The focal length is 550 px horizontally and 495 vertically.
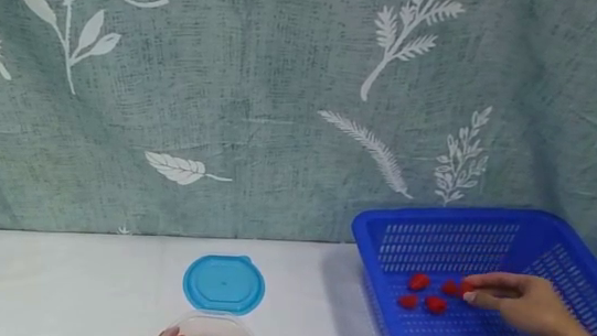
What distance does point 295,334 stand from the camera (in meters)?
0.630

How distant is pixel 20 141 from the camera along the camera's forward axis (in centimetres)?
57.0

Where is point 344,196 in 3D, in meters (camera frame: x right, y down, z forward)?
(0.056, 0.041, 0.705)

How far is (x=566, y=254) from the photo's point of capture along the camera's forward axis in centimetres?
69.8

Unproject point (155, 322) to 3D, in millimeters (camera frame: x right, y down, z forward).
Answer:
(-173, 210, 633)

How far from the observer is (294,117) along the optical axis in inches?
23.86

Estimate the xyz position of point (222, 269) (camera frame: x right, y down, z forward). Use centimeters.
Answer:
(-9.7, 14.5, 68.8)

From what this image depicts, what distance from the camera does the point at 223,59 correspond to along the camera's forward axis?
541 mm

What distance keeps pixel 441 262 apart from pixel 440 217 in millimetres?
69

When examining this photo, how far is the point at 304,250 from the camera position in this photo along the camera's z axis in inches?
29.05

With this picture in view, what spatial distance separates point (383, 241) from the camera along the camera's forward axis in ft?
2.264

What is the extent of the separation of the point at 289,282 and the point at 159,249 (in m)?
0.182

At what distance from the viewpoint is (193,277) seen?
0.670 meters

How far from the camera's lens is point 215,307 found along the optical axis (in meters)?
0.646
